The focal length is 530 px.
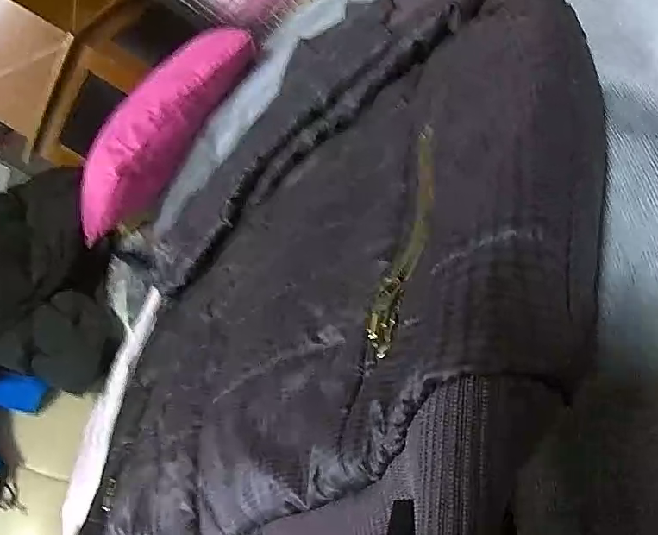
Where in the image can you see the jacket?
[347,282]

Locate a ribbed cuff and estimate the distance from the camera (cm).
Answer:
(460,482), 8.4 cm

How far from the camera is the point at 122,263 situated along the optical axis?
2.985 ft

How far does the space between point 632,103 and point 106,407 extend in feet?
2.577

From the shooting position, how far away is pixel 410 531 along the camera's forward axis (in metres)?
0.088

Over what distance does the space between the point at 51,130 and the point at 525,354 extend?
1.387 meters

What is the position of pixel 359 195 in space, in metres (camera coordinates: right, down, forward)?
(0.014, -0.036, 0.262)

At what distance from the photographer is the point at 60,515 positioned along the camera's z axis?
74.1 centimetres

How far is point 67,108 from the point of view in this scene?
1137 mm

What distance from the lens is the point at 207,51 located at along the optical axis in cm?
76.8

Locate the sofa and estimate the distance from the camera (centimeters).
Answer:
[39, 531], 71.7 centimeters

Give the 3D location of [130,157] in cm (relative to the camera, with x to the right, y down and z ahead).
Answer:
(-30.9, -17.7, 76.9)

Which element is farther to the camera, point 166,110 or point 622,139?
point 166,110

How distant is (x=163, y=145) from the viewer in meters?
0.784

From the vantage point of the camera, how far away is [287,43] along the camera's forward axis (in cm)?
75.6

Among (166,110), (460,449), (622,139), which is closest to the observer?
(460,449)

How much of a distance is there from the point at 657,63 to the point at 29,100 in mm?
1354

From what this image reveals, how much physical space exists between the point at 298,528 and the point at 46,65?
4.077 feet

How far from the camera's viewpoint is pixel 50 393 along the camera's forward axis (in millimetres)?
819

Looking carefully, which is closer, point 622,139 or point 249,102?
point 622,139
